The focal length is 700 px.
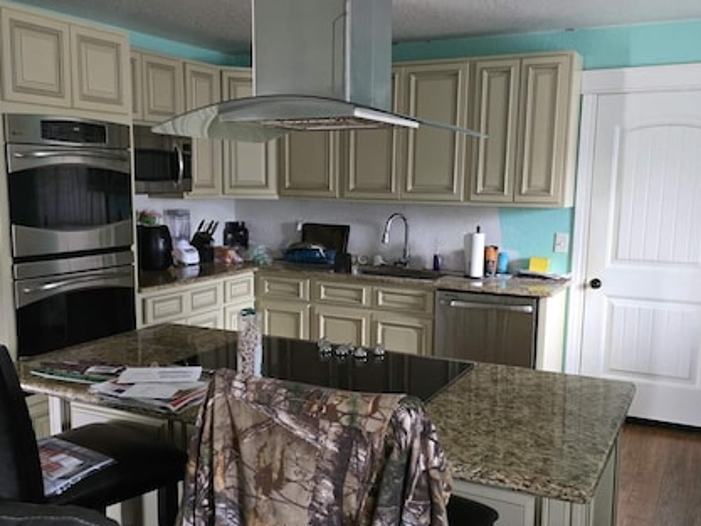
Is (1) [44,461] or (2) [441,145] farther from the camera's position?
(2) [441,145]

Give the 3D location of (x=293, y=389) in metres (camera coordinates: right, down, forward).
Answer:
(-0.10, 0.22, 1.22)

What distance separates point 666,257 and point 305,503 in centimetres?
359

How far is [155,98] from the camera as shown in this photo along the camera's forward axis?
4240mm

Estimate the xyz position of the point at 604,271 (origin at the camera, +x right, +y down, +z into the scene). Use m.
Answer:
(1.57, 0.05, 4.38)

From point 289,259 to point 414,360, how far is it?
9.12ft

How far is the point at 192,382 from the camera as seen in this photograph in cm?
211

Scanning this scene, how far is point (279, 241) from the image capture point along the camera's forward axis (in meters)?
5.45

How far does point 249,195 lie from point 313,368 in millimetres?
2877

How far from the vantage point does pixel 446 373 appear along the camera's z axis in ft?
7.47

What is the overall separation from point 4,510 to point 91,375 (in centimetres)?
117

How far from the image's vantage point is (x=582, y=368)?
448 centimetres

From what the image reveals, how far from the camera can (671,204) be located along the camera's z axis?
4.16 m

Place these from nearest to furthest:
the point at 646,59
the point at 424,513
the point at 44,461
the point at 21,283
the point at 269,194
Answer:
1. the point at 424,513
2. the point at 44,461
3. the point at 21,283
4. the point at 646,59
5. the point at 269,194

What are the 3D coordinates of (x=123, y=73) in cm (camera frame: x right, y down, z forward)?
(-117, -98, 363)

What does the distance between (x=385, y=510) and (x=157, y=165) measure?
346 cm

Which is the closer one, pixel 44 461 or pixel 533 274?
pixel 44 461

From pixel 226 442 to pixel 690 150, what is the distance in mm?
3676

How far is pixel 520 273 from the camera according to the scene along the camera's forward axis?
455 centimetres

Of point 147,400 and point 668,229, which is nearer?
point 147,400

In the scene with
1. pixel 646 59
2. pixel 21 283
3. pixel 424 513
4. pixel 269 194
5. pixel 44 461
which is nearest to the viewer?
pixel 424 513

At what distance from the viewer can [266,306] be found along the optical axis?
4.87 m

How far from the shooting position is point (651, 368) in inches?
169
